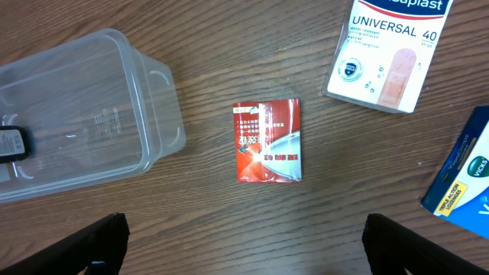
Tell me if the tool tip is pointed at the red box at <267, 119> with no more than 5 centimetres of miss. Yes
Robot, how far forward along the tool axis is the red box at <267, 119> from your fingertips, in cm? 17.1
